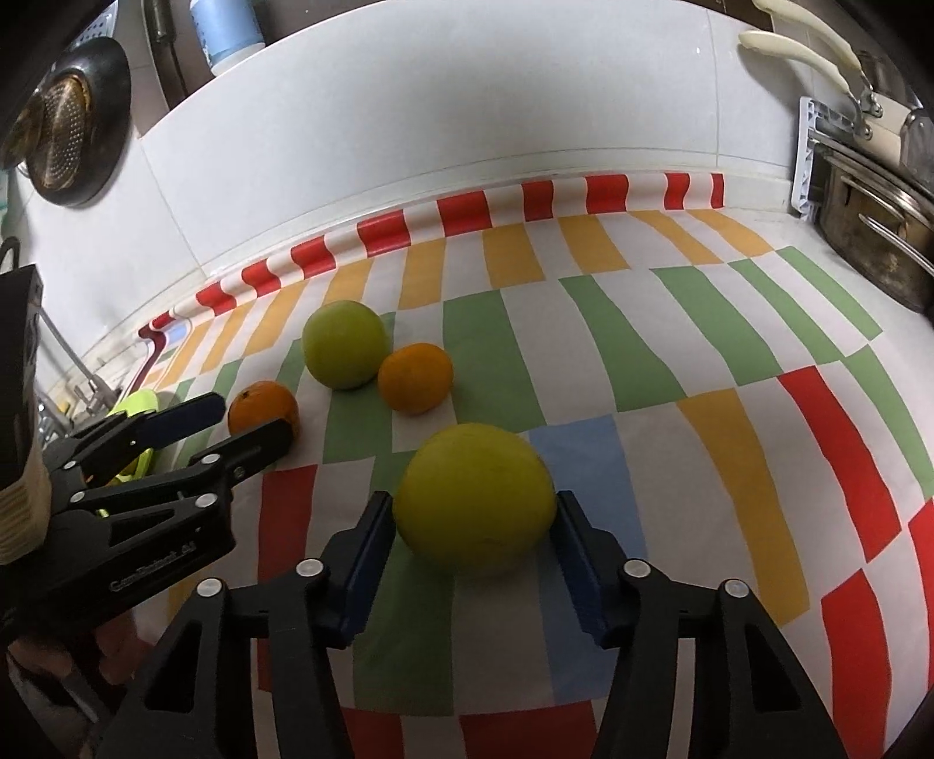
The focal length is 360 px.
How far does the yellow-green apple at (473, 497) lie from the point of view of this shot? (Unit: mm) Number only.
94
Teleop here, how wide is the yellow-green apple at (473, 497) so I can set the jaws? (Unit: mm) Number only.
47
